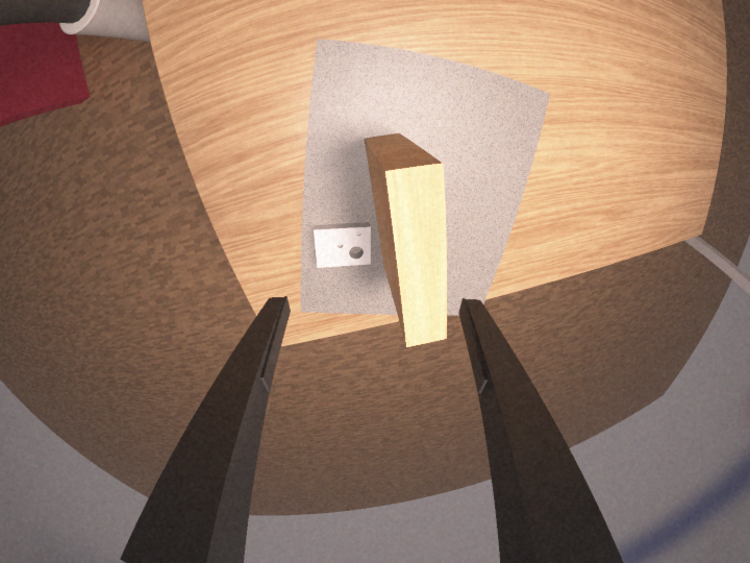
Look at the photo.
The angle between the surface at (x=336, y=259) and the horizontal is 0°.
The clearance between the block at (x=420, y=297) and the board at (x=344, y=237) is 0.011 meters.
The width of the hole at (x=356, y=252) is 0.022 meters.
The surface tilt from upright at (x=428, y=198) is 90°.
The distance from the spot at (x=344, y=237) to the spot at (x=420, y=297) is 0.178 meters.
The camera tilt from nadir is 35°.
